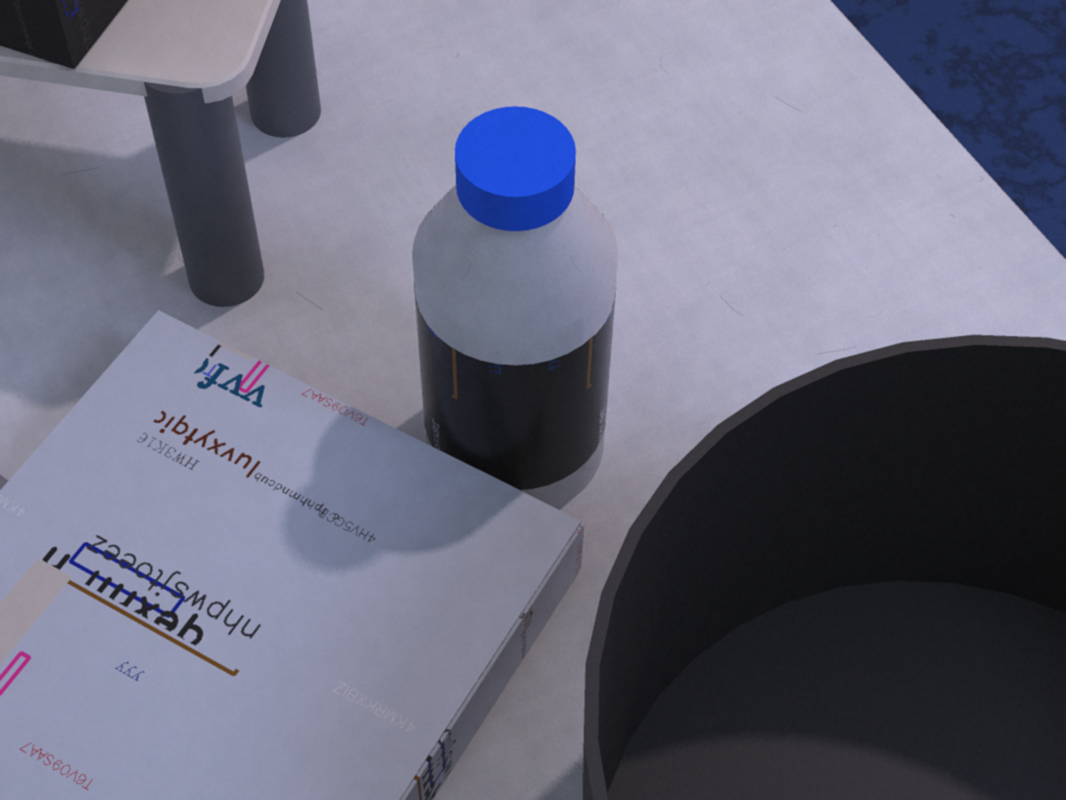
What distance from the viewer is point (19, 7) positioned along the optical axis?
487 millimetres

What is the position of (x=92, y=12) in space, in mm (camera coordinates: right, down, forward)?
(-123, -108, 499)

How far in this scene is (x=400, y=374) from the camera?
22.17 inches

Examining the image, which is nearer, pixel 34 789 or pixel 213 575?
pixel 34 789

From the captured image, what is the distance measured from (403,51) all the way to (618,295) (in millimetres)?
133

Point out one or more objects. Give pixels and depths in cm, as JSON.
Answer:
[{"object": "bottle", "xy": [517, 308], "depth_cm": 45.6}]

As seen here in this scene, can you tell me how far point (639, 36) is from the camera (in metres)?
0.649

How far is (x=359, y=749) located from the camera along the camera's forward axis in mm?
463

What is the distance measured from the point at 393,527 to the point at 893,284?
0.193 meters

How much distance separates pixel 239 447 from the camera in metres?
0.515

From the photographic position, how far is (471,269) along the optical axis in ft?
1.492

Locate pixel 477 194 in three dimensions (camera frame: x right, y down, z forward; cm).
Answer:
(-1.4, -5.0, 43.8)

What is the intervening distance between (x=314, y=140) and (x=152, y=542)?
0.593 ft

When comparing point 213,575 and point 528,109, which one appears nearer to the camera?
point 528,109

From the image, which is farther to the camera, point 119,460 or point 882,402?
point 119,460

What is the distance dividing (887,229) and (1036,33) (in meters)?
1.232

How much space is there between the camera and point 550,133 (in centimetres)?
44.6

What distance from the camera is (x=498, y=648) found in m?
0.480
